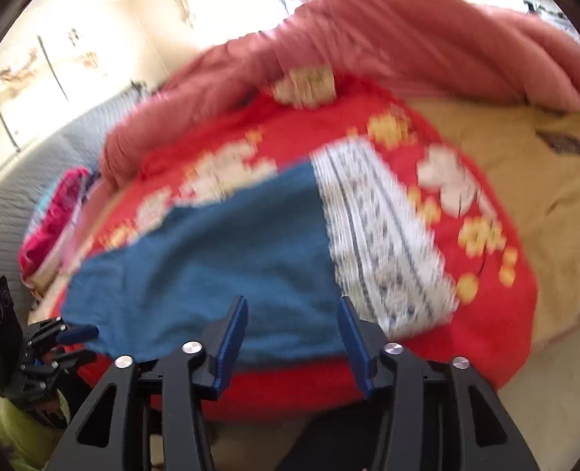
The camera is separated from the surface at <270, 365> by 14.5 centimetres.
From where the picture was taken, the surface at <377, 94> is about 39.2 centimetres away.
The z-distance from the camera to the surface at <120, 105> is 128.2 centimetres.
The distance between the lens and the surface at <338, 197> is 20.1 centimetres.
